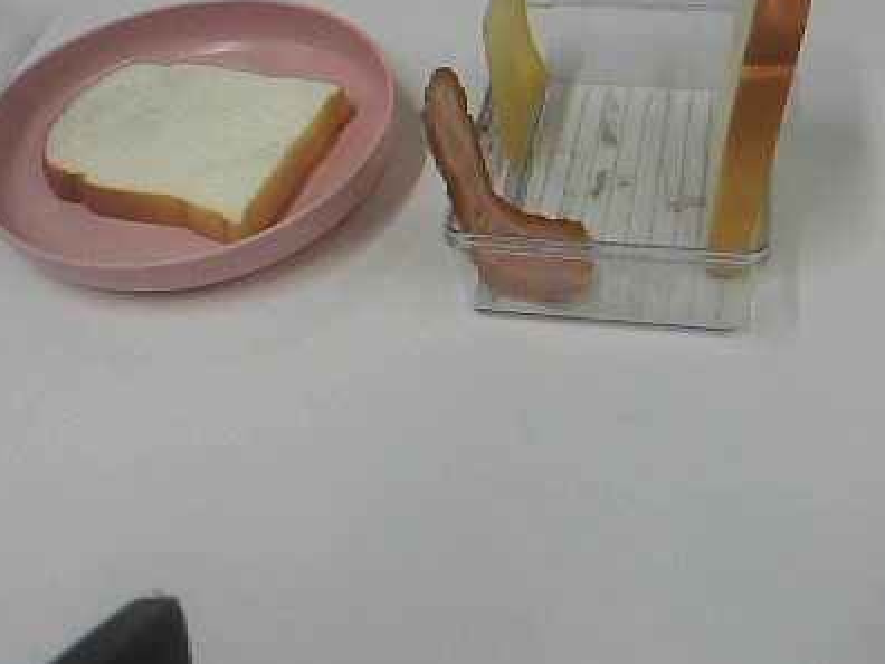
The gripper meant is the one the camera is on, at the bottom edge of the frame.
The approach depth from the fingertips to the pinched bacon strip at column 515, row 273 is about 0.350m.
